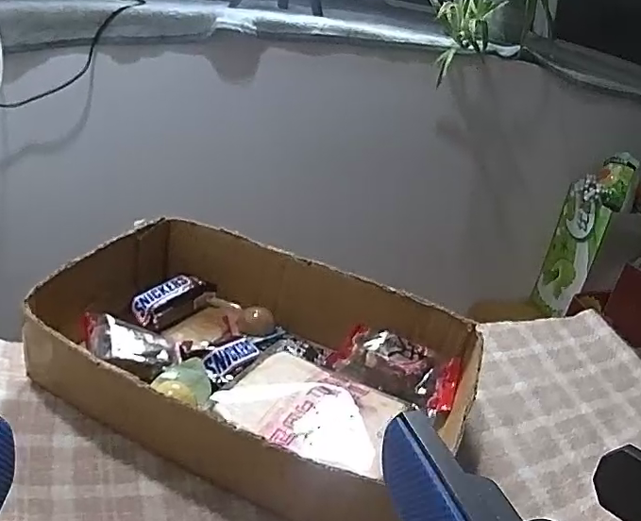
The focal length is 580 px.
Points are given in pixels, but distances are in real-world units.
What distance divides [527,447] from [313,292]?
7.61 inches

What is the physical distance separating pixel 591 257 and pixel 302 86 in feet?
1.877

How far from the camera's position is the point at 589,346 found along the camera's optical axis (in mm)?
505

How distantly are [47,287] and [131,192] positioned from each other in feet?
1.411

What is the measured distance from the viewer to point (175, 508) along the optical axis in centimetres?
28.4

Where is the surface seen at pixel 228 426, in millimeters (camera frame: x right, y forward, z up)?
(-41, 262, -78)

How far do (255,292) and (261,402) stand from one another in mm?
137

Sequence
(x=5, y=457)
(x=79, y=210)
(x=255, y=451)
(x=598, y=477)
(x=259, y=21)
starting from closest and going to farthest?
(x=5, y=457)
(x=598, y=477)
(x=255, y=451)
(x=259, y=21)
(x=79, y=210)

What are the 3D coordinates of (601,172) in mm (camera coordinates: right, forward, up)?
(507, 939, 152)

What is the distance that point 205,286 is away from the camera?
1.416ft

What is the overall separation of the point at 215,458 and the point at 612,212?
842 millimetres

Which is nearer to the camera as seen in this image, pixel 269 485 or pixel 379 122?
pixel 269 485

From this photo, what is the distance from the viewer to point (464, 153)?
34.43 inches

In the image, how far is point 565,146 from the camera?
3.055ft

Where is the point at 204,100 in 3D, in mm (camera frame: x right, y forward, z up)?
(-144, 713, 205)

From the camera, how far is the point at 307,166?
0.803 metres

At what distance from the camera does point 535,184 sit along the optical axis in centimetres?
95.2

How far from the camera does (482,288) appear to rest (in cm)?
103.2

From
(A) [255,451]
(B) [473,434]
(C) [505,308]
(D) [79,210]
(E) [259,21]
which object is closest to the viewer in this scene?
(A) [255,451]

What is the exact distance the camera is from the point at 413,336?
0.405 metres

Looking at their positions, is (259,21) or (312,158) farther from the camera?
(312,158)

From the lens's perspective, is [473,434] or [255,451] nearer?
[255,451]

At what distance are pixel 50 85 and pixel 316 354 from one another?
1.613ft
